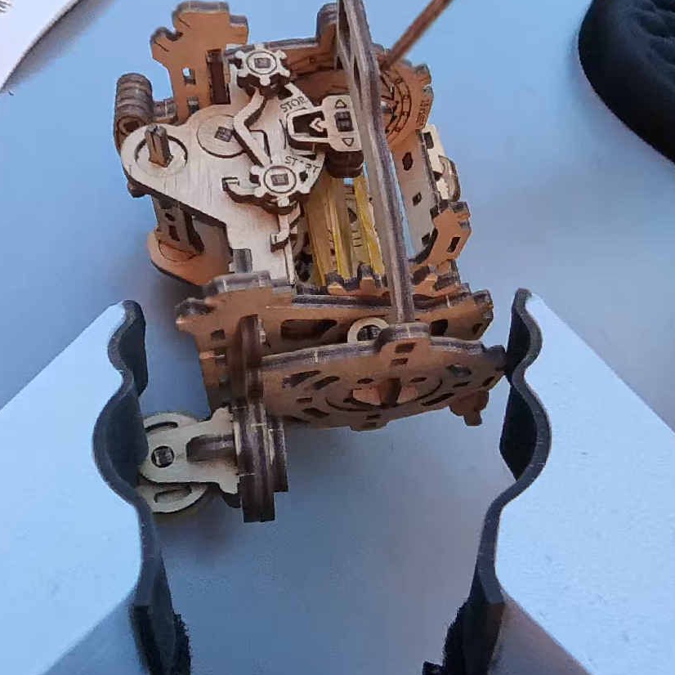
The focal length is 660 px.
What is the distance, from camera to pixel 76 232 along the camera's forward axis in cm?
17.8

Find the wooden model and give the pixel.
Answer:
(292, 219)

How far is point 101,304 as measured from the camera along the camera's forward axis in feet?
0.56

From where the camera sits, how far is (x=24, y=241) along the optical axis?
172mm

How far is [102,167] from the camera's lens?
0.620ft

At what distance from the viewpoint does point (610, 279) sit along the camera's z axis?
0.24 m

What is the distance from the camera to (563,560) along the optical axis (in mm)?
74

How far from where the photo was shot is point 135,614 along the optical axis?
69 millimetres

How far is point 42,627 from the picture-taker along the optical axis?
67 mm
